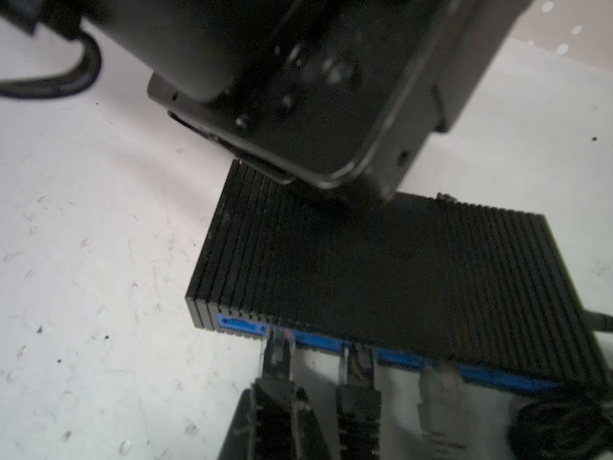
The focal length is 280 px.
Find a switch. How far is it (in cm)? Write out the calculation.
Position in the image: (395, 272)
Opposite edges: (204, 242), (579, 300)
Size in the image = √((579 - 204)² + (300 - 242)²) = 379 px
Physical size ≈ 14.4 cm
Distance = focal length · physical size / size in the image = 280 · 14.4 / 379 = 10.6 cm
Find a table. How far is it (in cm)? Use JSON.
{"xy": [3, 253], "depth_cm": 12.8}
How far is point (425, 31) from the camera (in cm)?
4.3
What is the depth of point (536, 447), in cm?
9.3
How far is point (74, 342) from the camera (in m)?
0.110
